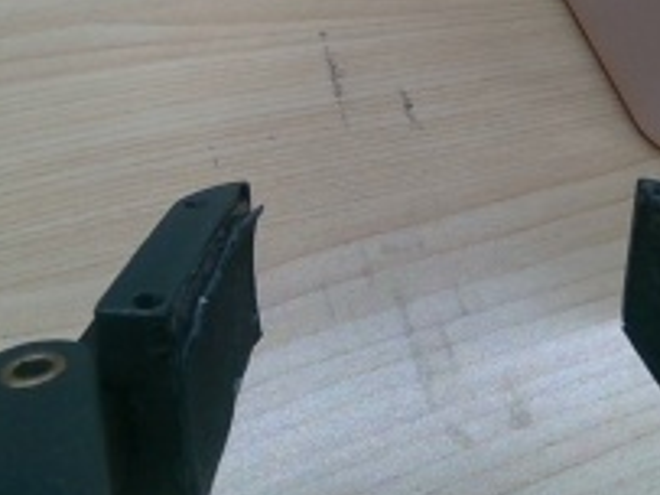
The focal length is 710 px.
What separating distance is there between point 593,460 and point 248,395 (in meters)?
0.087

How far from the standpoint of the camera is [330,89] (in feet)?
0.749

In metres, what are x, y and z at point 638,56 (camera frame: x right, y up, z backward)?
(0.094, 0.058, -0.205)

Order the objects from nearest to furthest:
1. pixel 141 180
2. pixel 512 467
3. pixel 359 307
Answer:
pixel 512 467 < pixel 359 307 < pixel 141 180

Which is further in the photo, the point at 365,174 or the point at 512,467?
the point at 365,174

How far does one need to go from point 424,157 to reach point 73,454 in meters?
0.170

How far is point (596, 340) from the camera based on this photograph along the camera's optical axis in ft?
0.616

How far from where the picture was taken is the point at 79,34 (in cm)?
24.2

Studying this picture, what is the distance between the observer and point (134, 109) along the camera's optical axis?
227 millimetres

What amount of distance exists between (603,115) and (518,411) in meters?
0.101

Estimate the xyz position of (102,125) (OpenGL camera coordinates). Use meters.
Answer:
(-0.072, 0.039, -0.225)

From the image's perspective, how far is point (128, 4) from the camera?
0.248 m

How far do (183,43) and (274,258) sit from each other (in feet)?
0.290

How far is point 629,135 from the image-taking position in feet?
0.712

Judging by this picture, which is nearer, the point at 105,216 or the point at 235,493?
the point at 235,493

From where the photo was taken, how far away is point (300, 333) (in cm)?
19.2

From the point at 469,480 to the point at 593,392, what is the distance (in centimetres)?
4.0

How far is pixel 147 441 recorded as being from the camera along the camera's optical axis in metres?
0.076

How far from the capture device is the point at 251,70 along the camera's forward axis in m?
0.233

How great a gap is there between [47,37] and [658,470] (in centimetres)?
22.8

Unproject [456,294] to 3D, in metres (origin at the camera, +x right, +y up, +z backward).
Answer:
(0.035, -0.013, -0.195)

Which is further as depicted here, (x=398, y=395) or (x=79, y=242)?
(x=79, y=242)

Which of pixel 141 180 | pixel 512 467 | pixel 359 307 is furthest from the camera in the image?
pixel 141 180
